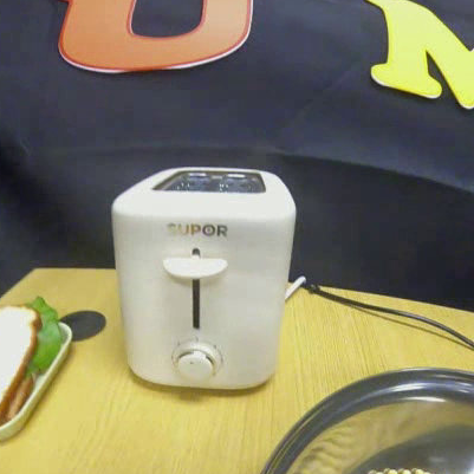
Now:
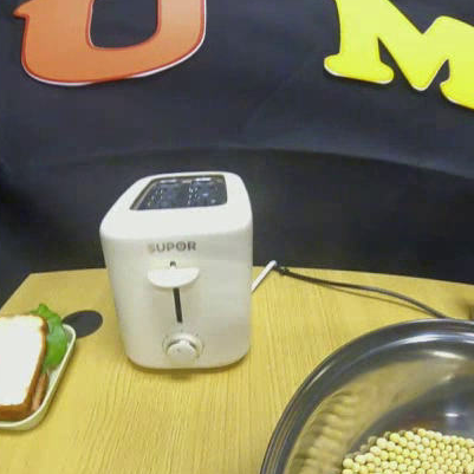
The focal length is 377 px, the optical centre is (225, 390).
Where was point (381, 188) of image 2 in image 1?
[422, 209]
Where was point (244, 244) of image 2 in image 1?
[283, 237]
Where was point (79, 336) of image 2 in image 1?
[76, 338]
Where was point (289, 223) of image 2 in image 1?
[322, 240]
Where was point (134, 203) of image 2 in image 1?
[158, 186]
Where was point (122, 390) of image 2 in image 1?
[118, 407]
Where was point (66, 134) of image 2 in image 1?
[95, 122]
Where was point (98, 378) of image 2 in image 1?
[91, 390]
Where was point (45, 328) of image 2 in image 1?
[38, 323]
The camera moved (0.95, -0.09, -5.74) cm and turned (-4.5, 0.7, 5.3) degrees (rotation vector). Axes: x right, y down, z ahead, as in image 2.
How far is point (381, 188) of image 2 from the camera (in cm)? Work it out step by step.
Match in image 1: (422, 209)
Lens distortion: too large to triangulate
Depth by eye ≈ 47.7 cm
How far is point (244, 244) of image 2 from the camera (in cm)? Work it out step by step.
Match in image 1: (283, 237)
Lens distortion: too large to triangulate
Depth by eye ≈ 25.8 cm
